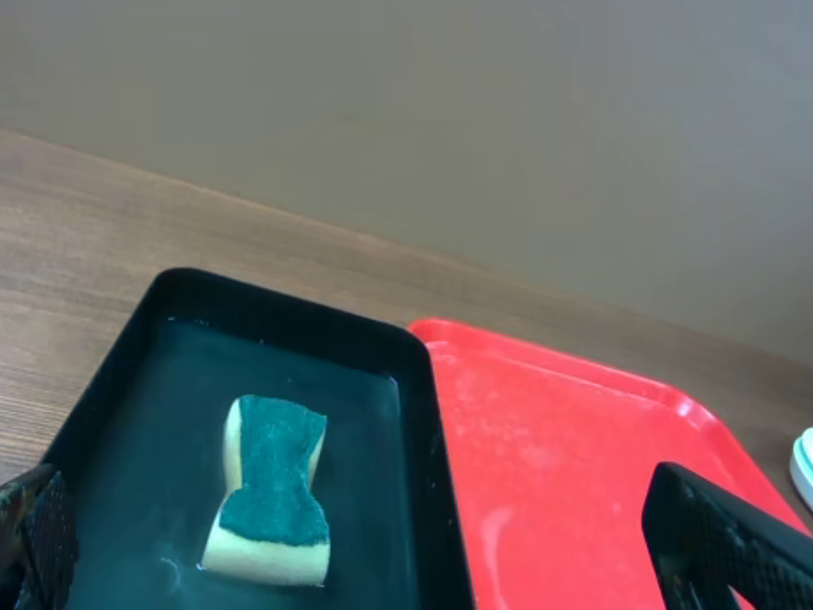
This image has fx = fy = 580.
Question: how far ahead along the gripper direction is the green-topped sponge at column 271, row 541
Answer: around 10.1 cm

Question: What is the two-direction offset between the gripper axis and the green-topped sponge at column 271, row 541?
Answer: 3.7 cm to the left; 13.0 cm down

